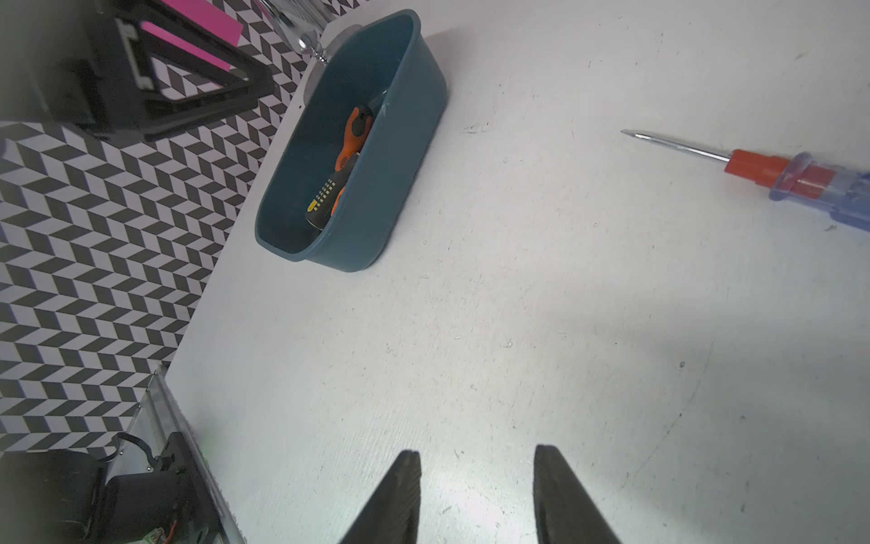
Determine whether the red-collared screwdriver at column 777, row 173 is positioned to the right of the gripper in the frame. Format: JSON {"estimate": true}
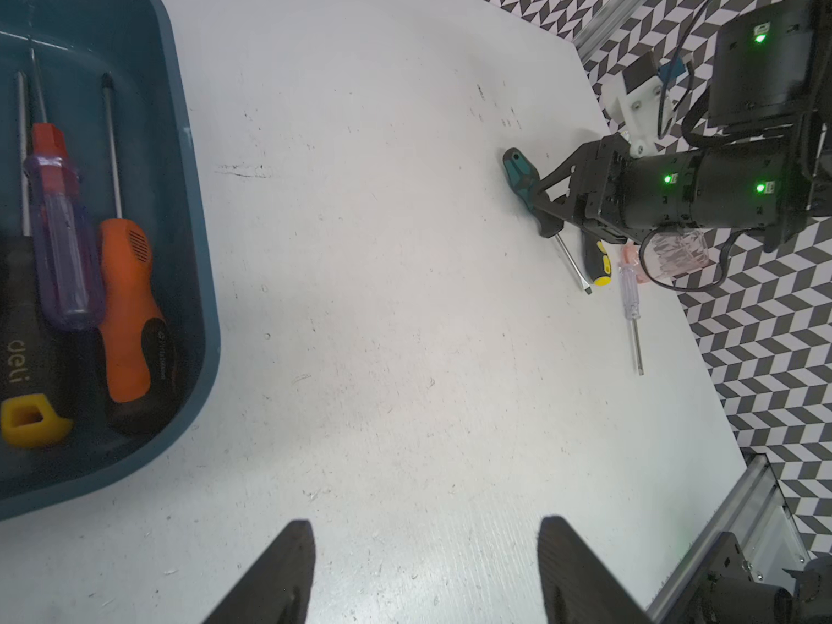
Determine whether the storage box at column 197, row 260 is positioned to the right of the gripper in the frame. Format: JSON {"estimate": false}
